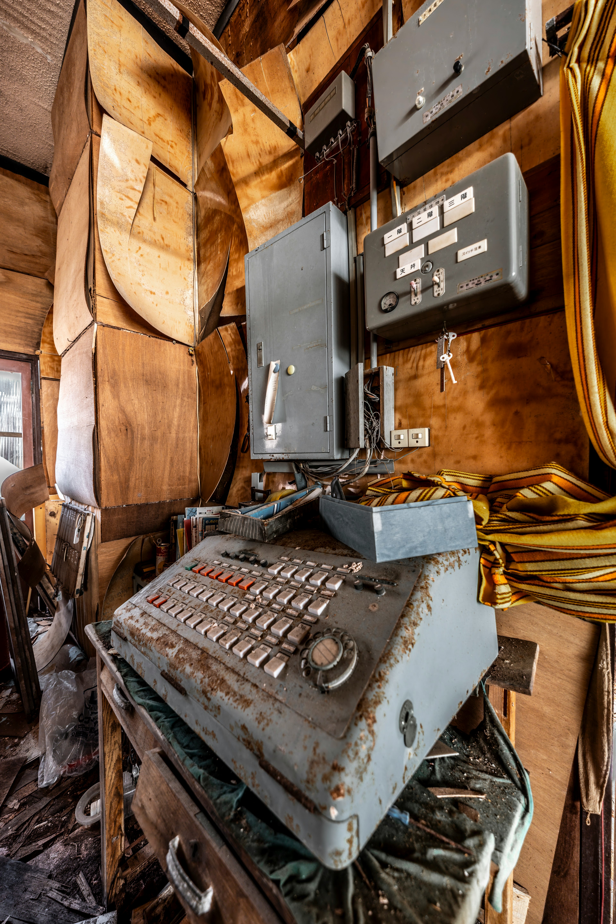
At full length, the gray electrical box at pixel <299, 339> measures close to 0.678 meters.
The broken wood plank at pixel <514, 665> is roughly 0.088 meters across.
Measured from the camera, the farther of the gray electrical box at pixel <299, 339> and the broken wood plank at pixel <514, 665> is the gray electrical box.
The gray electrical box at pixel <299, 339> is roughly 0.285 meters across.
